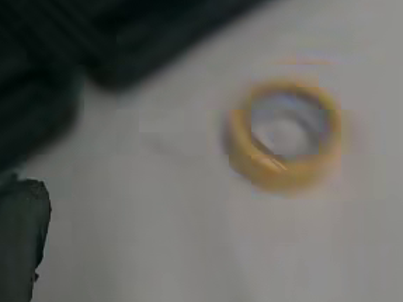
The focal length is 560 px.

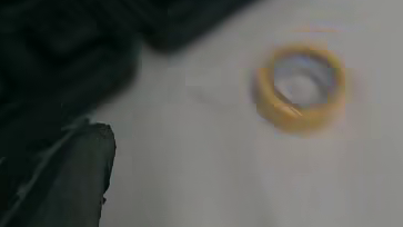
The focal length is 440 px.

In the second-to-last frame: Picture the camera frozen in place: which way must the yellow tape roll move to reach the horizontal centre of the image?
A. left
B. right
A
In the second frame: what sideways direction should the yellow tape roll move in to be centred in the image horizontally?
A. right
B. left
B
